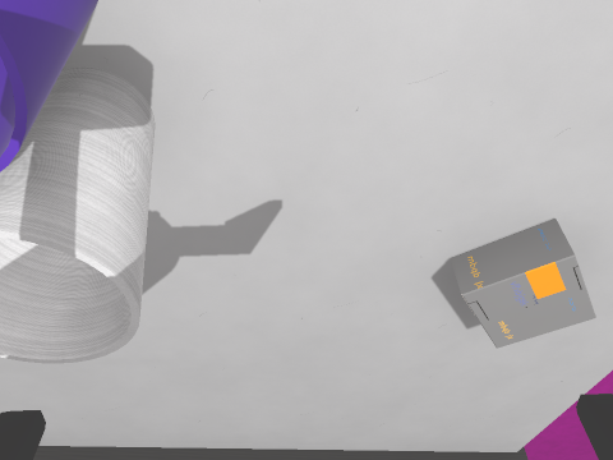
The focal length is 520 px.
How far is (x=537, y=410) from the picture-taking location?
1.777ft

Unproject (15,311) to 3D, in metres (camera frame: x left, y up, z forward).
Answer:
(0.120, -0.033, 0.214)

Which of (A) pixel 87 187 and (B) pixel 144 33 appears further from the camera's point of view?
(B) pixel 144 33

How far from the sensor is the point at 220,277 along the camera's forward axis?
0.36 m

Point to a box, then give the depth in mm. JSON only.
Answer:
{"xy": [524, 284], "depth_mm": 326}

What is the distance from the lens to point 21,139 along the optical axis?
0.494ft

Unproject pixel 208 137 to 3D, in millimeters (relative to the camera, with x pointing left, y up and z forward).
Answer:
(51, 48, 272)

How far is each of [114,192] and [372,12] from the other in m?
0.13

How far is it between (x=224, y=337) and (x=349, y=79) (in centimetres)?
24.2

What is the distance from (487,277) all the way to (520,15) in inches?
6.28

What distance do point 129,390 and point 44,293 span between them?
277mm

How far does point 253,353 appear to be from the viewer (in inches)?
17.02

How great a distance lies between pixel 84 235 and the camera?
168 millimetres

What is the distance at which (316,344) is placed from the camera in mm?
427

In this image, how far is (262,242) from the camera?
0.33 metres

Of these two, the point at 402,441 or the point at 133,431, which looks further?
the point at 402,441

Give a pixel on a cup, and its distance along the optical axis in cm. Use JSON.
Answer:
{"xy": [58, 206], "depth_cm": 16.9}

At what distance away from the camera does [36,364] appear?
430 mm

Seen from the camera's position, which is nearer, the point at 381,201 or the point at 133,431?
the point at 381,201
